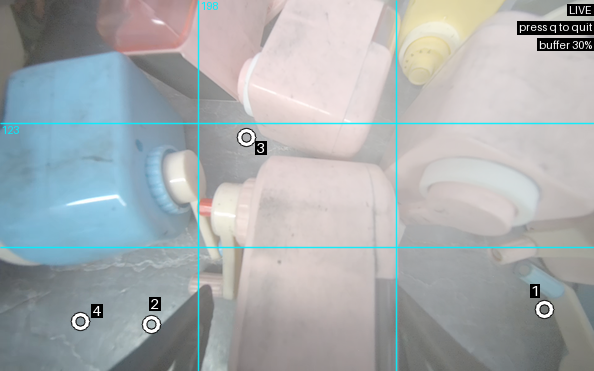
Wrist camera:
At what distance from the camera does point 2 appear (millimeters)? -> 117 millimetres
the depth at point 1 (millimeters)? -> 121 millimetres
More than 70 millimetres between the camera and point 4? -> yep
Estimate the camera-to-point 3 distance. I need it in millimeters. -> 147 millimetres
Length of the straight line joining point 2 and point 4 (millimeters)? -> 40 millimetres
